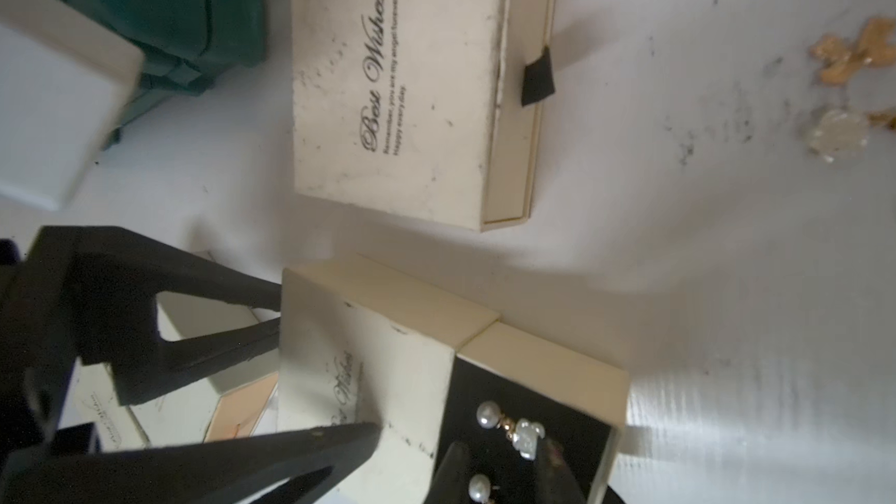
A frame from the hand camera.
Which is it in the photo: is the pulled-out drawer @ (561, 375) to the left or to the right of the open jewelry box @ (368, 386)?
a: right
b: left
a
To get the earrings @ (480, 489) to the pulled-out drawer @ (561, 375), which way does it have to go in the frame: down or up?
a: up
b: down
a
From the earrings @ (480, 489) to the open jewelry box @ (368, 386): what is the 3D move in camera-relative left/right, up/down and forward/back?
a: left 4.1 cm, down 2.4 cm, forward 1.8 cm
b: left 4.1 cm, up 2.4 cm, forward 1.8 cm
c: right 4.1 cm, down 2.4 cm, forward 1.8 cm
d: right 4.1 cm, up 2.4 cm, forward 1.8 cm
b
Would the gripper's fingertips be past the pulled-out drawer @ (561, 375) after a 4 cm push forward?
a: No
b: Yes
b
